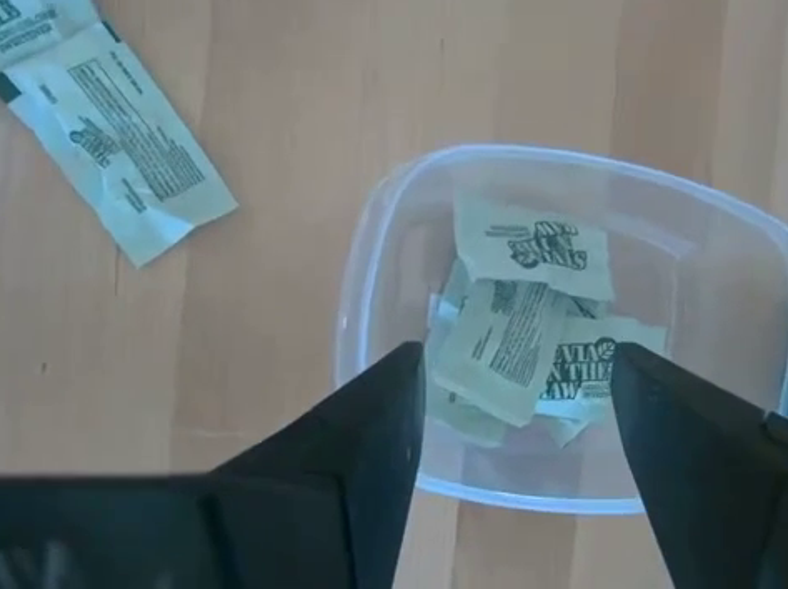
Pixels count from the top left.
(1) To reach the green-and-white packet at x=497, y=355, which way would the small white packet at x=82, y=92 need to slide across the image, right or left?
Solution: right
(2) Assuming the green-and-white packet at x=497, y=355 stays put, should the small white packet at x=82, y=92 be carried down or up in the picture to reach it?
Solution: down
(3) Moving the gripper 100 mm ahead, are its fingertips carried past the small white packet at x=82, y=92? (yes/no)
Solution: yes
